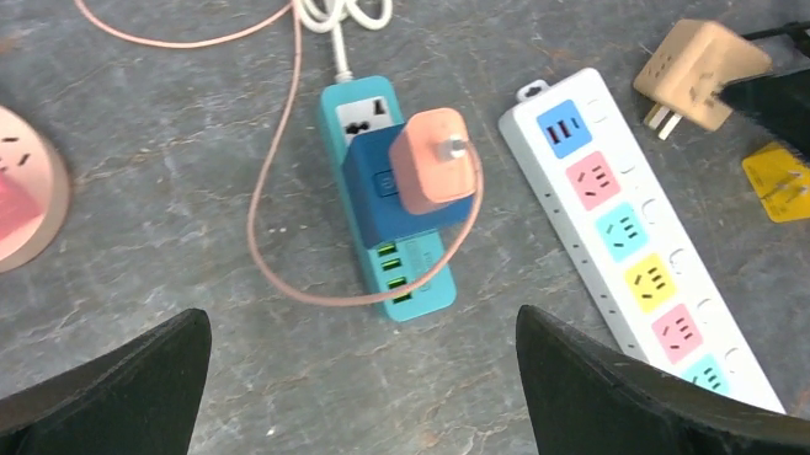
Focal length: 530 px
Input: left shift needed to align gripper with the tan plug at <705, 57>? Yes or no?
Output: No
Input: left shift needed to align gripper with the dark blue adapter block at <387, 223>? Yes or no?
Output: No
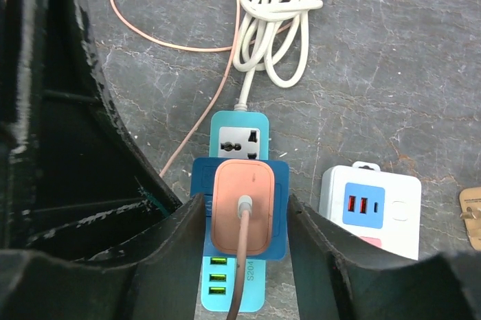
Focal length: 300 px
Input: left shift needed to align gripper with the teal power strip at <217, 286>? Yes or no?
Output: Yes
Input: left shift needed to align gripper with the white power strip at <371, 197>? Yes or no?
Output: No
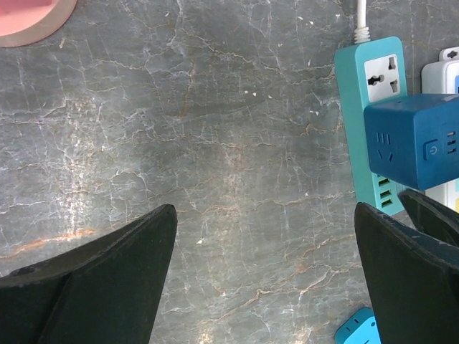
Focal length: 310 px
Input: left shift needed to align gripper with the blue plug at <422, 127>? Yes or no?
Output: No
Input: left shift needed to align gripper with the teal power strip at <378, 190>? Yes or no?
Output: No
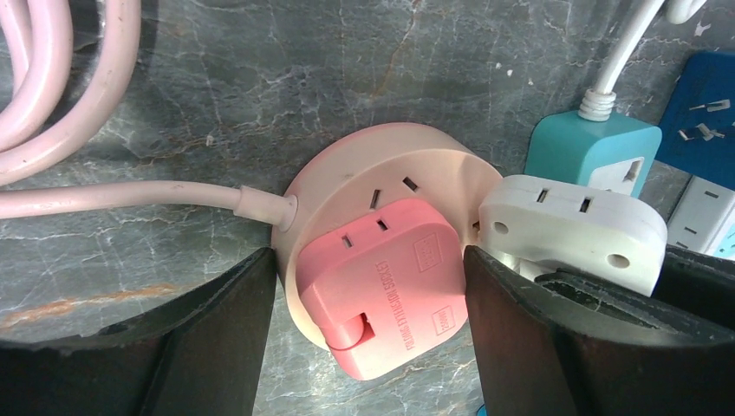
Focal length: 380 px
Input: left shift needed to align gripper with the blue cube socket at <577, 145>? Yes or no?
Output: No
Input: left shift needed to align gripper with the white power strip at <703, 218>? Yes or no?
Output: No
